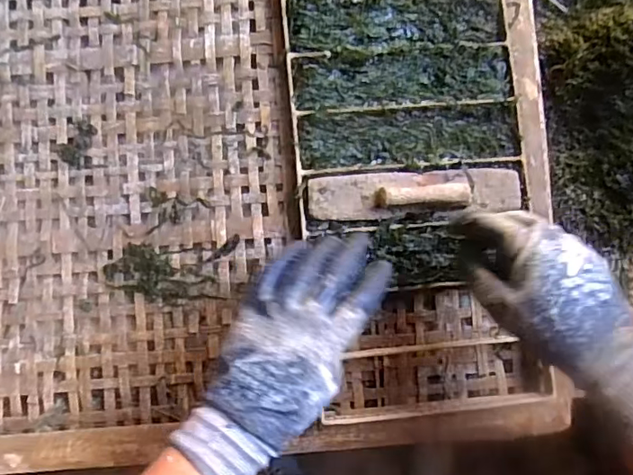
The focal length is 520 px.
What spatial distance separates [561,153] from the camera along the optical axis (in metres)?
0.666

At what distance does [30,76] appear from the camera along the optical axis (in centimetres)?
58.1

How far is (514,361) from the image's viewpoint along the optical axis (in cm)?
53.0

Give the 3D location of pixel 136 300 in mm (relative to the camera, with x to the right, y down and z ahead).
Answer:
(-182, 64, 548)

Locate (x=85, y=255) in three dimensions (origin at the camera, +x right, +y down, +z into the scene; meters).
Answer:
(-0.236, 0.019, 0.559)

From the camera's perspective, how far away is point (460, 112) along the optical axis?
526 mm

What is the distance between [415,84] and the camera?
1.737 ft

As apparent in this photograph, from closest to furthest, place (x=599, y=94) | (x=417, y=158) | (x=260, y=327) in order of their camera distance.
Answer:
(x=260, y=327) → (x=417, y=158) → (x=599, y=94)

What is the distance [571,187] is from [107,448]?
0.608 meters

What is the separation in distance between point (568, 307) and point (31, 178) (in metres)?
0.530

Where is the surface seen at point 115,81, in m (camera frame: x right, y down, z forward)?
(-0.211, -0.165, 0.571)

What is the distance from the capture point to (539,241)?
0.365 meters

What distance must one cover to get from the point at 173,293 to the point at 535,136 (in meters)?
0.408

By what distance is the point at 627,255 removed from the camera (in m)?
0.623

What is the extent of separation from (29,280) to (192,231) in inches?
6.96

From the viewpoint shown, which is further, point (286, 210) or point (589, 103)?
point (589, 103)

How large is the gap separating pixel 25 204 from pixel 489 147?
0.483 m

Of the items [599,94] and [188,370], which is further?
[599,94]

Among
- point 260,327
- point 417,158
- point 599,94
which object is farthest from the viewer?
point 599,94

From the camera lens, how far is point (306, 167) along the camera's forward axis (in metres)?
0.519

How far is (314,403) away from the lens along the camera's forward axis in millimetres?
385

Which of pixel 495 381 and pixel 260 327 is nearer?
pixel 260 327

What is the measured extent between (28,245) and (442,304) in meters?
0.431
